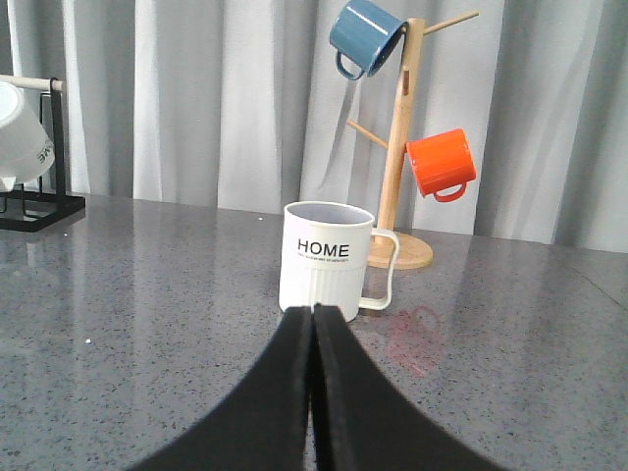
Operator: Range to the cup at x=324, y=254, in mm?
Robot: ~407 mm.
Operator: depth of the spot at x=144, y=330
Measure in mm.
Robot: ~397 mm.
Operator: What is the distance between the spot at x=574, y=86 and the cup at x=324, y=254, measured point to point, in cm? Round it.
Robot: ~50 cm.
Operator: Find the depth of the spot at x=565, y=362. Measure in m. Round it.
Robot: ~0.41 m.
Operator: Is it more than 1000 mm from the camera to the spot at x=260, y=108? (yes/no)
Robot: No.
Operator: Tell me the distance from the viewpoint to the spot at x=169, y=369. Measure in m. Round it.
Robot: ~0.35 m.
